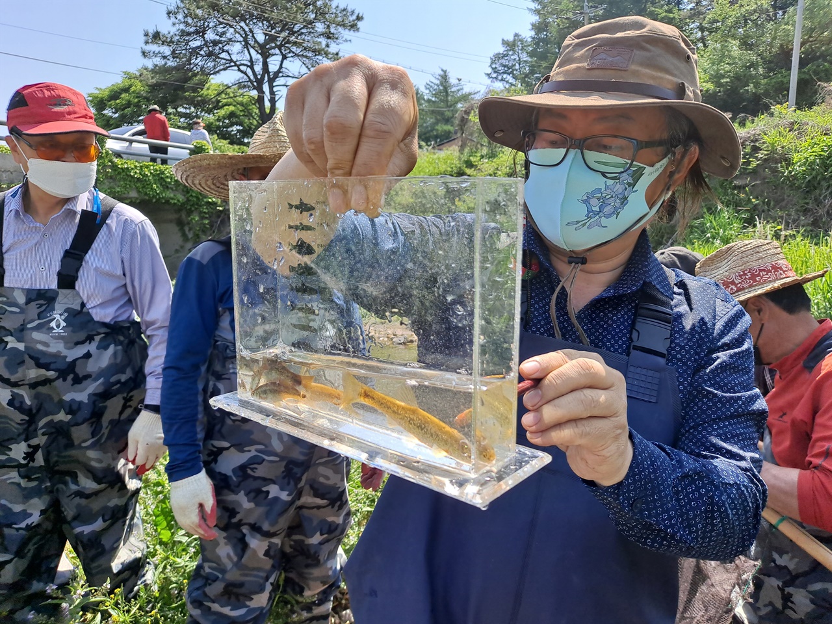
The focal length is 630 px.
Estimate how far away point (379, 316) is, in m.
0.52
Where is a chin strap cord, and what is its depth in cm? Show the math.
Location: (569, 303)
Opposite edges: (561, 338), (572, 255)
Span in the image = sqrt((572 - 561)^2 + (338 - 255)^2) = 84 px
Actual span ≈ 8.5 cm
Distance = focal length * actual span / span in the image = 630 * 8.5 / 84 = 63.8 cm
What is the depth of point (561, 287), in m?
0.65
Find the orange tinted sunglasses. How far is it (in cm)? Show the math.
Location: (62, 150)
Opposite edges: (15, 136), (100, 153)
Span in the image = sqrt((100 - 15)^2 + (153 - 136)^2) = 87 px
Actual span ≈ 15.5 cm
Distance = focal length * actual span / span in the image = 630 * 15.5 / 87 = 112.2 cm
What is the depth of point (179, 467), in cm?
90.2
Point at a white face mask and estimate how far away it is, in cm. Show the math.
Location: (588, 198)
Opposite edges: (526, 205), (668, 192)
Span in the image = sqrt((668 - 526)^2 + (205 - 192)^2) = 143 px
Actual span ≈ 14.2 cm
Distance = focal length * actual span / span in the image = 630 * 14.2 / 143 = 62.6 cm
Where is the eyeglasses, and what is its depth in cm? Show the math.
Location: (588, 146)
Opposite edges: (523, 146), (670, 146)
Span in the image = 670 - 523 = 147 px
Actual span ≈ 14.9 cm
Distance = focal length * actual span / span in the image = 630 * 14.9 / 147 = 63.9 cm
